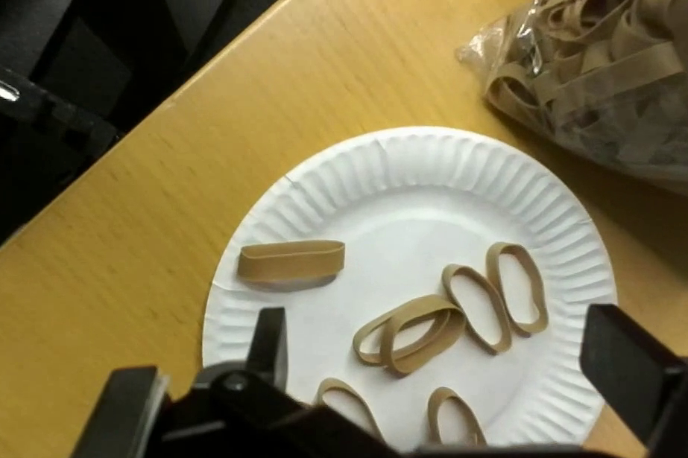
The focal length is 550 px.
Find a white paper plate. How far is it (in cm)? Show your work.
Location: (420, 192)
Endpoints: (375, 415), (494, 140)
Apparent size = √((494 - 375)² + (415 - 140)²) = 300 px
Physical size ≈ 16.0 cm
Distance from the camera = focal length × physical size / apparent size = 550 × 16.0 / 300 = 29.3 cm
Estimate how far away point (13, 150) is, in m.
0.274
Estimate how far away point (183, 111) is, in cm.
27.1
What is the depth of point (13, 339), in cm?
27.1
